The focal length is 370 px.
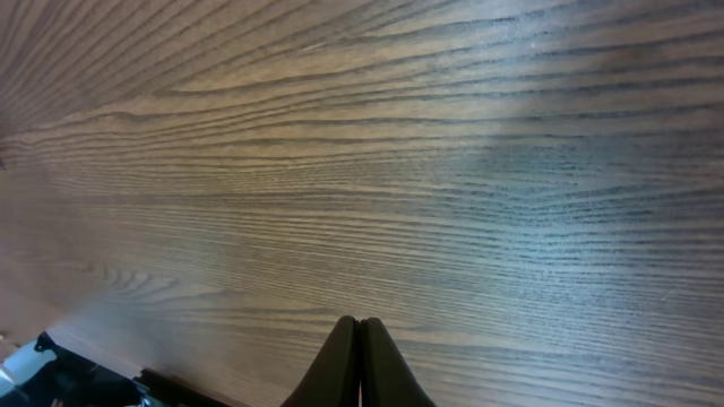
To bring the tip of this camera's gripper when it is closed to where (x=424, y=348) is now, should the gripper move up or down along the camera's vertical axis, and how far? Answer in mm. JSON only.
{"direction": "down", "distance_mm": 57}

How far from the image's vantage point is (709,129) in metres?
0.117

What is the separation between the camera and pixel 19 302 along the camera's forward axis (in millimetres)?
738

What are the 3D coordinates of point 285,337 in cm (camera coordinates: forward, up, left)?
(30.3, -11.2, 6.0)

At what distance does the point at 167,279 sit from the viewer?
0.357 metres

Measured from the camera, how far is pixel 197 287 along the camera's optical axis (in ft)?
1.100

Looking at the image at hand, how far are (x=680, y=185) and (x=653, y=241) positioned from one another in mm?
24

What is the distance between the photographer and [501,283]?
0.180 m

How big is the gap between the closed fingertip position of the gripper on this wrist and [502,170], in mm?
97

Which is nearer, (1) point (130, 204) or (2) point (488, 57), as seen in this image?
(2) point (488, 57)

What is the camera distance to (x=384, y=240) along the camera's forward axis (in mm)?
202

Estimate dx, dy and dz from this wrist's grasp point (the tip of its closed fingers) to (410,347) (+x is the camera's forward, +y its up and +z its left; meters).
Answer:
(0.140, -0.059, -0.033)

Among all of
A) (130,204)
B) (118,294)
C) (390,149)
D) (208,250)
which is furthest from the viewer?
(118,294)

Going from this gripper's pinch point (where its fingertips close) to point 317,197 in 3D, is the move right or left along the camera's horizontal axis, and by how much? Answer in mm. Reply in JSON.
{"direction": "left", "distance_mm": 23}

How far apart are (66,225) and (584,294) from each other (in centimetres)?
50.7

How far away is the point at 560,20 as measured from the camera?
12.1cm

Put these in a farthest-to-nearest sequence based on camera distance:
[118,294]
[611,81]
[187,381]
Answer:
[187,381] > [118,294] > [611,81]

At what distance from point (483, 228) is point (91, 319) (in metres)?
0.625

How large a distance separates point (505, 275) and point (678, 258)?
2.58 inches

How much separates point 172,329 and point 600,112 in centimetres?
44.8

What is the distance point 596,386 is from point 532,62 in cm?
16.2

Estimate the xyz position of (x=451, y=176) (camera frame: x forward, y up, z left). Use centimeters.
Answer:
(16.6, 1.1, -4.2)

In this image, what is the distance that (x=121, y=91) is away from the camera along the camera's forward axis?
0.250 meters

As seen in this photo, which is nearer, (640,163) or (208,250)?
(640,163)

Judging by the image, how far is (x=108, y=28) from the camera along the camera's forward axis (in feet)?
0.742

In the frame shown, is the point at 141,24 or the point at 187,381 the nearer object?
the point at 141,24

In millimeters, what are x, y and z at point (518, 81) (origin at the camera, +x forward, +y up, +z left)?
(135, 45, -59)
